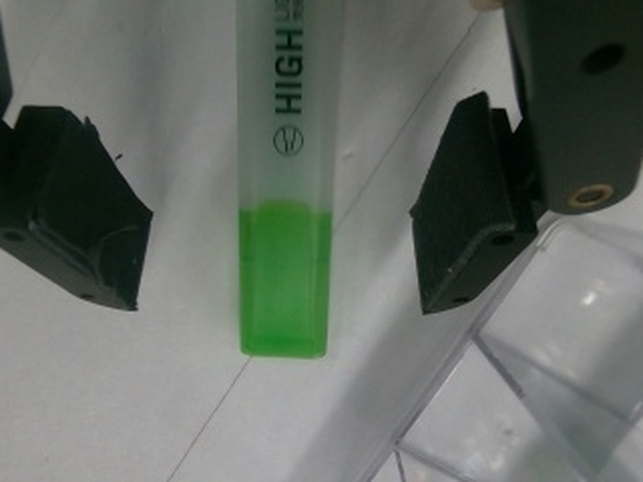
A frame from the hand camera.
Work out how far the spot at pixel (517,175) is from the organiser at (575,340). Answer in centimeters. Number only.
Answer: 7.6
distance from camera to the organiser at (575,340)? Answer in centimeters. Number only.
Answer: 12.8
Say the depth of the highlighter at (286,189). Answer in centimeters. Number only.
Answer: 10.6
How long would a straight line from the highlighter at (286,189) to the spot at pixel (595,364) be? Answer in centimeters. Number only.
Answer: 10.5
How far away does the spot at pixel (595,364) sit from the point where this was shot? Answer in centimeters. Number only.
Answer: 13.0
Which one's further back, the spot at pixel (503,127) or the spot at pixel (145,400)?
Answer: spot at pixel (145,400)
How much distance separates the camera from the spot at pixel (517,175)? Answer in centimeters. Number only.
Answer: 7.7
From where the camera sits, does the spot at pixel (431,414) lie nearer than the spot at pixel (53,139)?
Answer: No
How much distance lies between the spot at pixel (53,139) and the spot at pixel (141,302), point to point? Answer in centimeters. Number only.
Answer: 6.0
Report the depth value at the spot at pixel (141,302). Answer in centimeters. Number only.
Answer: 12.6
